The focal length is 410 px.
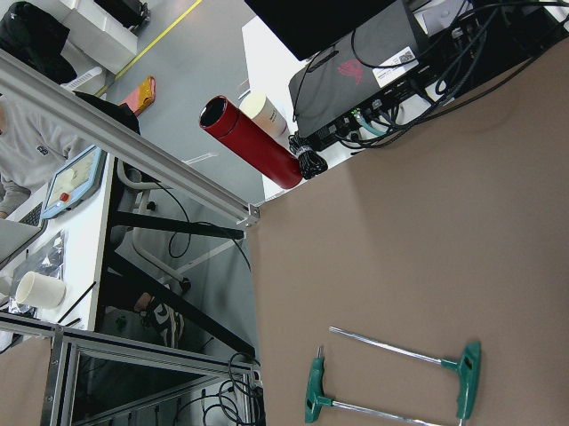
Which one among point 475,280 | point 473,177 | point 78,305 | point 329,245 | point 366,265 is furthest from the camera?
point 78,305

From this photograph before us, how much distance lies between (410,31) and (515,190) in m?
0.297

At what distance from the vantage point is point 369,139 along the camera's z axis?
652 millimetres

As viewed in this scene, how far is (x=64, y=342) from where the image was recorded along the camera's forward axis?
0.931 metres

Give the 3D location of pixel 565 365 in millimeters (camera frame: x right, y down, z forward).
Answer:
(267, 143, 391)

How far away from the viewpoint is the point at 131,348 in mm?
1075

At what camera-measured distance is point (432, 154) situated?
572mm

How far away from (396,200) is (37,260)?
1.217m

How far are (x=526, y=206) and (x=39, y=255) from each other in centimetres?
137.8

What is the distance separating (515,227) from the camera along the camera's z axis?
1.544 ft

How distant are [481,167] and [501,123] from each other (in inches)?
2.49

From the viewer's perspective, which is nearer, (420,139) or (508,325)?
(508,325)

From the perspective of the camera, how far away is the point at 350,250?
59.8cm

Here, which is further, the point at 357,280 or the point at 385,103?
the point at 385,103

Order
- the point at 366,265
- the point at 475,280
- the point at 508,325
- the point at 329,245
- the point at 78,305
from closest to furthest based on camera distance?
1. the point at 508,325
2. the point at 475,280
3. the point at 366,265
4. the point at 329,245
5. the point at 78,305

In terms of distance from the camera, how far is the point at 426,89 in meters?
0.644

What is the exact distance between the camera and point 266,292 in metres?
0.673

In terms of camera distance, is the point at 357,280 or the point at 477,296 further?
the point at 357,280

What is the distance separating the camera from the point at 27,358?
952mm

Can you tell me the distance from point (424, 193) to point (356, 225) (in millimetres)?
108

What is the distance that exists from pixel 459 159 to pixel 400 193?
0.088 m

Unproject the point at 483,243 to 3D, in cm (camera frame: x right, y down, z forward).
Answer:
(23.3, 3.3, 48.6)

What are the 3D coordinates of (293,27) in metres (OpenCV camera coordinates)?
(0.013, -0.265, 0.584)
